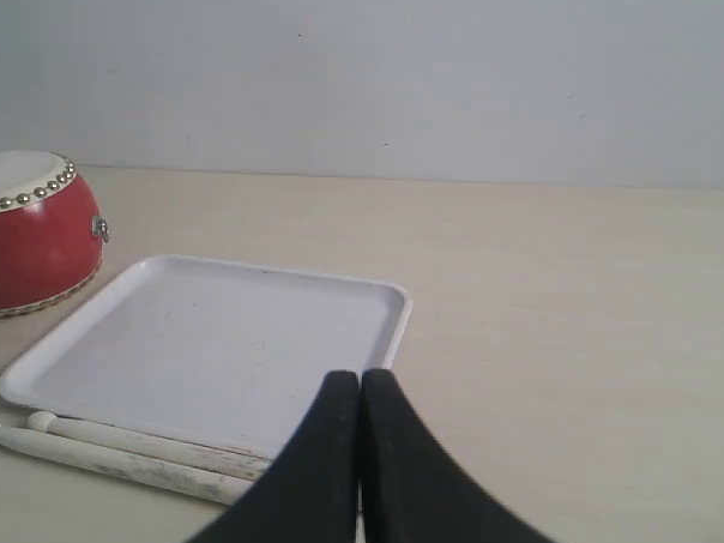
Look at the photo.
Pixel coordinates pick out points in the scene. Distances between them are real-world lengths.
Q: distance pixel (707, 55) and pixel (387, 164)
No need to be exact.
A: I'd say 13 in.
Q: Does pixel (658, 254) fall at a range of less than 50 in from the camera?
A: yes
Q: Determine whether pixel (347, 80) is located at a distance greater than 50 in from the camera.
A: no
